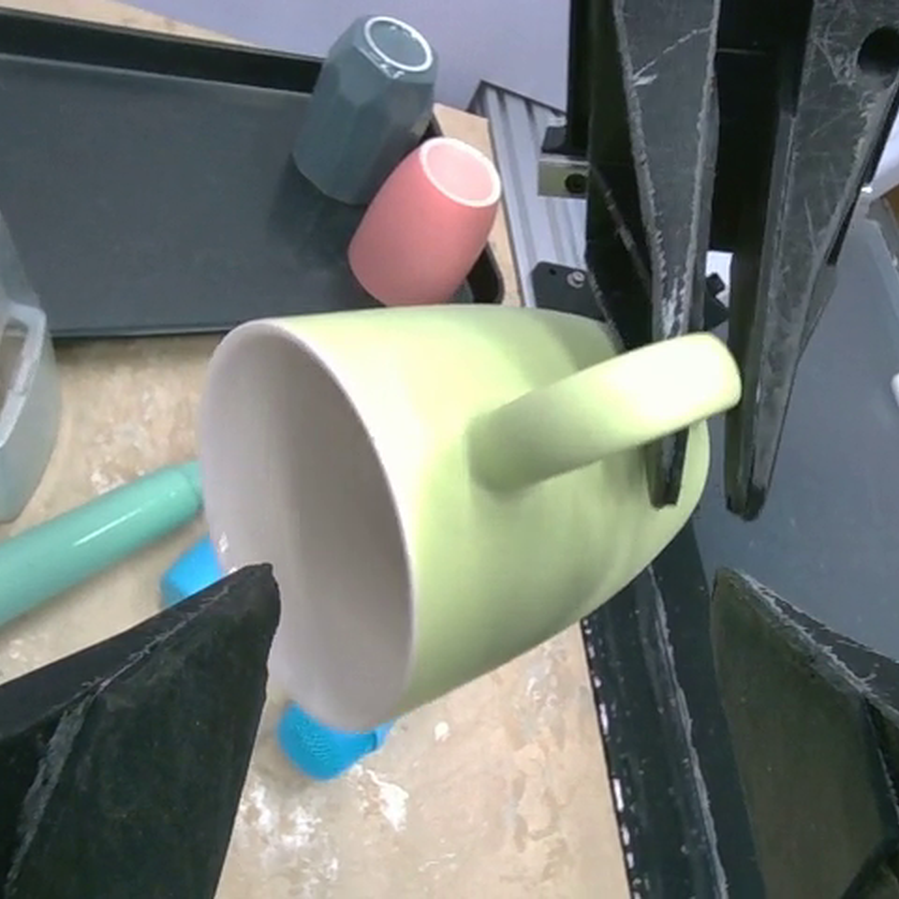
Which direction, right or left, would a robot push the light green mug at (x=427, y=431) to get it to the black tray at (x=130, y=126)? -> left
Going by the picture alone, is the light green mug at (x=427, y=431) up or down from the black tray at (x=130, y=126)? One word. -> down
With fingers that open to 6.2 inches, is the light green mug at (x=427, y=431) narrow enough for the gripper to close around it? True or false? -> true
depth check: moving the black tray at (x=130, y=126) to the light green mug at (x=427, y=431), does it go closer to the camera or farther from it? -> closer
